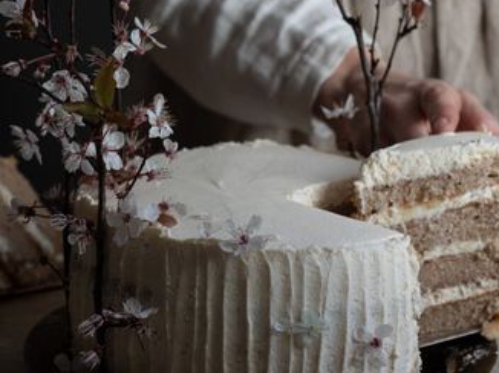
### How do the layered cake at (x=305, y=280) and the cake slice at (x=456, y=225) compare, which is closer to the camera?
layered cake

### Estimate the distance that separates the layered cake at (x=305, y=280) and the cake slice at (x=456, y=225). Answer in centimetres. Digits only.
15.7

